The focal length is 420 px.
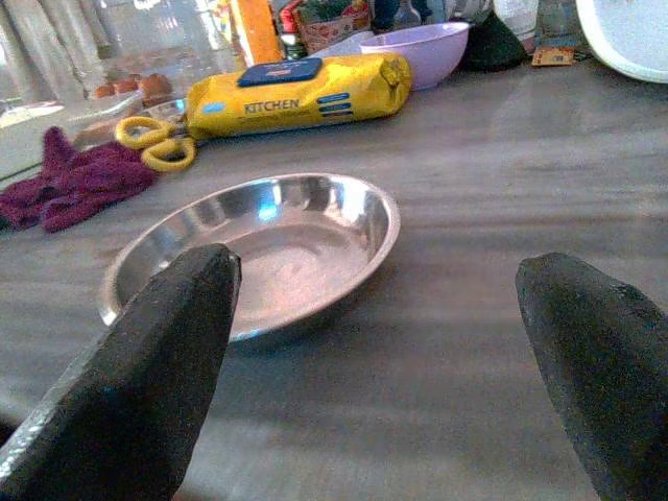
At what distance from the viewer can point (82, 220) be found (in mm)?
380

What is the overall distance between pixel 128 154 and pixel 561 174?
1.301 ft

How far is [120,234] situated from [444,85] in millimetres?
415

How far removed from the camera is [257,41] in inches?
23.09

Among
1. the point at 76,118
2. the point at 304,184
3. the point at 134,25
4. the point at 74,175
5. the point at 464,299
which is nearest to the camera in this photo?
the point at 464,299

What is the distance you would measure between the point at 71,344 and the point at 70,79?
3.247ft

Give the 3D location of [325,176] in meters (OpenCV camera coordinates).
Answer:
(-0.006, -0.042, 0.268)

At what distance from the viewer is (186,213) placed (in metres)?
0.272

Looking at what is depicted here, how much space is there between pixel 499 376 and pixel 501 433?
0.079 ft

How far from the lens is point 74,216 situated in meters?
0.375

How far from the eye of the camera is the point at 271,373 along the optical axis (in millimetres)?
181

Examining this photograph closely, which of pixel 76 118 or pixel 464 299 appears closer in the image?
pixel 464 299

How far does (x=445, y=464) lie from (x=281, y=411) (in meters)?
0.063

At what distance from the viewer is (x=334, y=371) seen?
176 mm

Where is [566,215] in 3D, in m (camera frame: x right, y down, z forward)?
(0.132, -0.016, 0.241)

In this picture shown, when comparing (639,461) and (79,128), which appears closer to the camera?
(639,461)

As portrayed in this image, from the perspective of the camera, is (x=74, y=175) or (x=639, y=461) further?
(x=74, y=175)

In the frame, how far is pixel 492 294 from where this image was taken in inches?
7.75

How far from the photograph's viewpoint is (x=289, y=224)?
10.64 inches

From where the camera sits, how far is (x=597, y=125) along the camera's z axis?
34.3 centimetres

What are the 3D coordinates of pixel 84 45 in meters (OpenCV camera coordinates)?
(-0.531, -0.420, 0.900)

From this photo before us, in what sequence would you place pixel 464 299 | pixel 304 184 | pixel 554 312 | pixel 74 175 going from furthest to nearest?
pixel 74 175
pixel 304 184
pixel 464 299
pixel 554 312

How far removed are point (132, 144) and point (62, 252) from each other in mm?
136
